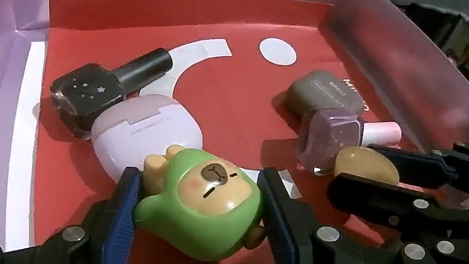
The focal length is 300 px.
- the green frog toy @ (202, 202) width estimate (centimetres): 3.8
